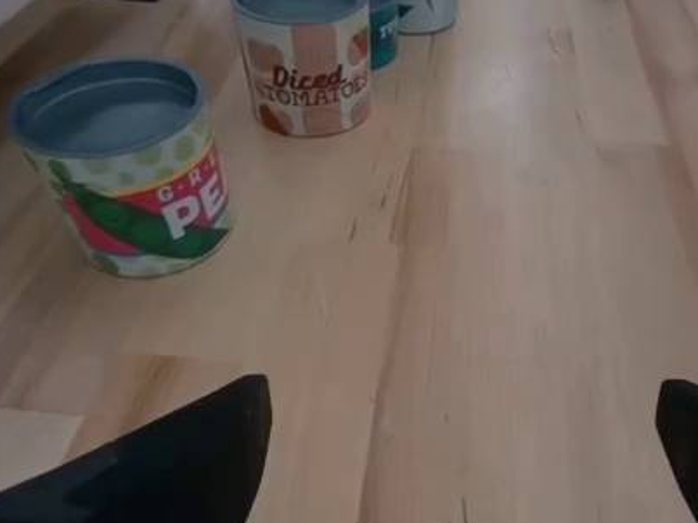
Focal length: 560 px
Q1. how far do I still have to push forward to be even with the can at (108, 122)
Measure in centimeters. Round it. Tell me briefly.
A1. Around 12 cm forward.

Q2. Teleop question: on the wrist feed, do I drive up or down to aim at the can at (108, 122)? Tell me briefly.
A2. It has to go up to point at the can at (108, 122).

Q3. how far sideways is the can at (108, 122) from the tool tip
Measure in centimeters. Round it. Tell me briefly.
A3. 13 cm left, roughly.

